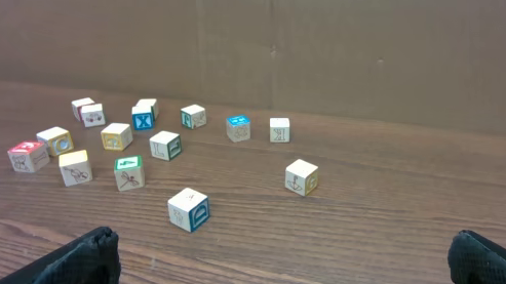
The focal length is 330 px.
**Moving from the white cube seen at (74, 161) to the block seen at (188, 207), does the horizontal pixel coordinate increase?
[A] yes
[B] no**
[A] yes

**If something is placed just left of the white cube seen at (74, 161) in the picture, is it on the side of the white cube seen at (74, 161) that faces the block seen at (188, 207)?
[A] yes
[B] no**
[B] no

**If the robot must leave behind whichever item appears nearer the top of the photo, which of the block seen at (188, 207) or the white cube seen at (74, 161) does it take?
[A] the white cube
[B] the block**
[B] the block

